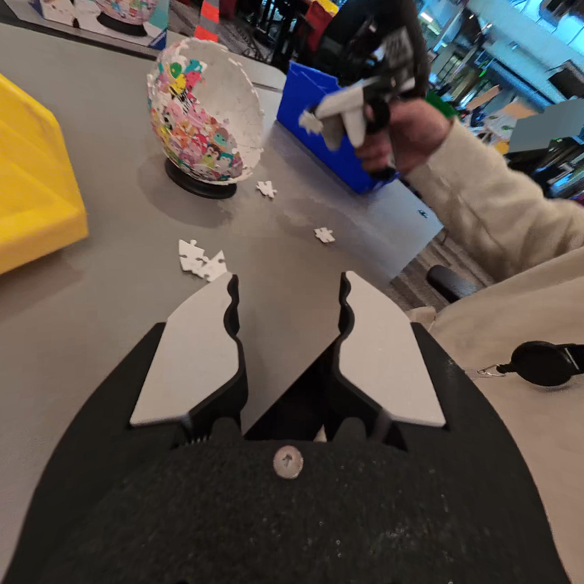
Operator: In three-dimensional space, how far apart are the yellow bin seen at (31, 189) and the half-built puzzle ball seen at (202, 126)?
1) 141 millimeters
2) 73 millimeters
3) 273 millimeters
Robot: 1
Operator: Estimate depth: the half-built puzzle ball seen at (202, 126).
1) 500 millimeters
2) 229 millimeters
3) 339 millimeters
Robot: 2
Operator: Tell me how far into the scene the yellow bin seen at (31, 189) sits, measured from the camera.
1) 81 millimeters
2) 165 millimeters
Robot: 2
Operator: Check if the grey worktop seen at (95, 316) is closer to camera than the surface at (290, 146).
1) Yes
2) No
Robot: 1
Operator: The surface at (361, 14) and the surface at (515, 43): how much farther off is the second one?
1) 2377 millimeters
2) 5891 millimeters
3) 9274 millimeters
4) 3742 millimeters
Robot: 1
